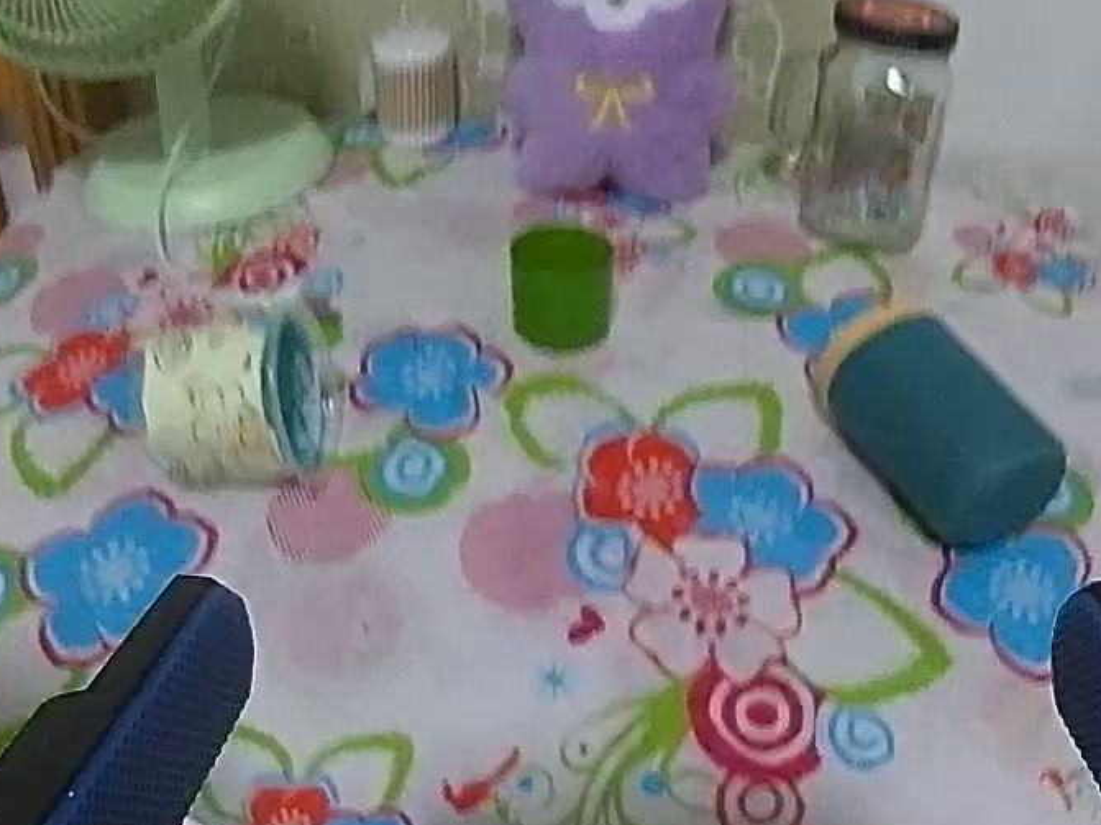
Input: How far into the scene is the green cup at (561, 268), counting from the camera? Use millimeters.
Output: 518 mm.
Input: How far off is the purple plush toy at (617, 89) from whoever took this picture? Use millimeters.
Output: 593 mm.
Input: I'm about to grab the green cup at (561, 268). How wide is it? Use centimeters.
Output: 4.9 cm.
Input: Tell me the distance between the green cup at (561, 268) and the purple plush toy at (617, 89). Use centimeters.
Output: 13.6 cm.
